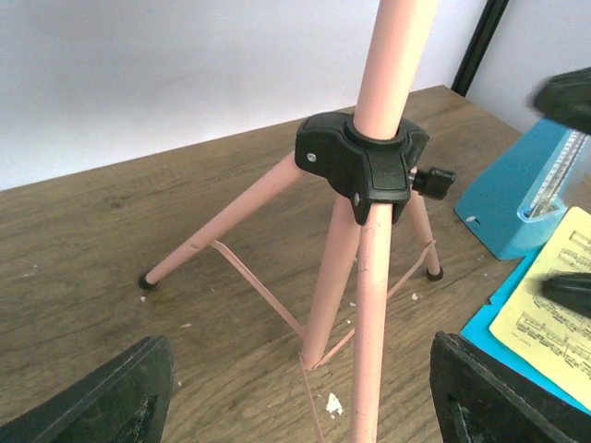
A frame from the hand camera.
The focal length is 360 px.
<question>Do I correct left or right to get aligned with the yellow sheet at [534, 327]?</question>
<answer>Right</answer>
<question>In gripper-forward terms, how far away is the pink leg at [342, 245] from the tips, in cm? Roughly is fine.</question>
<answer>12 centimetres</answer>
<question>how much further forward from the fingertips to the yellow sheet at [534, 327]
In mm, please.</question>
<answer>250 millimetres</answer>
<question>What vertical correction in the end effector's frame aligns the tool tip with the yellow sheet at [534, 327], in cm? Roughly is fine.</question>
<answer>21 centimetres down</answer>
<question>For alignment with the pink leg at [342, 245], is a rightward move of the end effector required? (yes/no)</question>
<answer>Yes</answer>
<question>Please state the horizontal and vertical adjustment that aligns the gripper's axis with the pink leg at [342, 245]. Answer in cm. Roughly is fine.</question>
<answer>2 centimetres right and 3 centimetres down</answer>
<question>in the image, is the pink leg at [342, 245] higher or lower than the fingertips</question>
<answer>Higher</answer>
